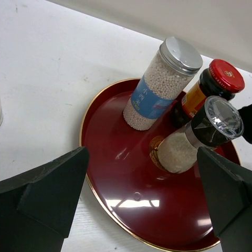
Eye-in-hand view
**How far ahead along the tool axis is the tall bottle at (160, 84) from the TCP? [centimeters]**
around 13.4 cm

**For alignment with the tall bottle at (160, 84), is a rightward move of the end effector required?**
yes

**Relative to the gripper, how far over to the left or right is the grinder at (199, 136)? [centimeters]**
right by 7.1 cm

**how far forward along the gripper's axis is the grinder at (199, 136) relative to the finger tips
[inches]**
around 3.1 in

